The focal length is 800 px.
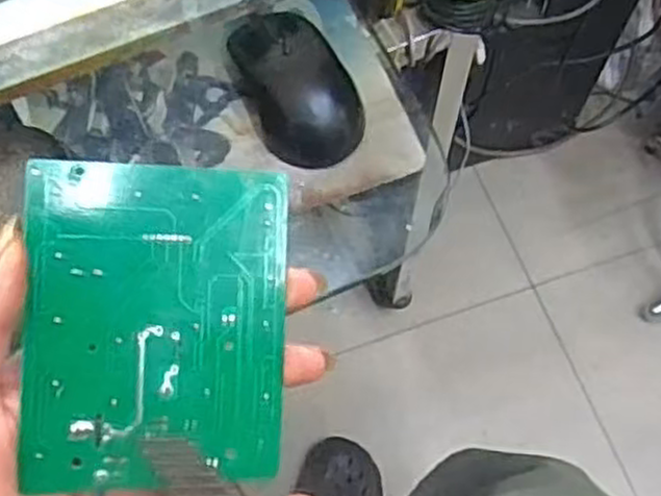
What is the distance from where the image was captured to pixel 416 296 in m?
1.237

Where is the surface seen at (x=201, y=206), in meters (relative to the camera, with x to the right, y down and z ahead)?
(-0.047, -0.015, 0.287)

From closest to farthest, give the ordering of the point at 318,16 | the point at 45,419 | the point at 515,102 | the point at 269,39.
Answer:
the point at 45,419 < the point at 269,39 < the point at 318,16 < the point at 515,102

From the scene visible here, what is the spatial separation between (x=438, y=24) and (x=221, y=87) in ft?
0.524

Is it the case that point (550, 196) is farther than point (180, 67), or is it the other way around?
point (550, 196)

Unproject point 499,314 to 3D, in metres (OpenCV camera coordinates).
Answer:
(0.258, 0.101, 1.235)

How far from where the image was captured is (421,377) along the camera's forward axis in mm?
1129

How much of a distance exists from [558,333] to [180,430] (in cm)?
103.3

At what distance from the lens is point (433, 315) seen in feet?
4.024

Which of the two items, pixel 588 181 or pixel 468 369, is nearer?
pixel 468 369

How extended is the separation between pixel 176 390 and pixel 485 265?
3.403ft

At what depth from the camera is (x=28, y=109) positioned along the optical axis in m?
0.507

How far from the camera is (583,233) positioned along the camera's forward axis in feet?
4.290

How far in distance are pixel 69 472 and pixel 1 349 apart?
0.050 metres

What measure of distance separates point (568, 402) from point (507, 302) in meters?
0.175

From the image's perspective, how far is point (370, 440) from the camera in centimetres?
109.7

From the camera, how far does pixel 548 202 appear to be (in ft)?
4.358

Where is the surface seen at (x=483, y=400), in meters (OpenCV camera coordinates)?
(0.217, 0.216, 1.144)

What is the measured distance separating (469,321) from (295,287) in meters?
0.962

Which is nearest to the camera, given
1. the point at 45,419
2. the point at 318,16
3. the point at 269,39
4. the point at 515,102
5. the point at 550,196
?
the point at 45,419

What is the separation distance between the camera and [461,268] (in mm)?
1277

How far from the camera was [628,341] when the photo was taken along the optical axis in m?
1.235

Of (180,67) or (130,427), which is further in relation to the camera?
(180,67)
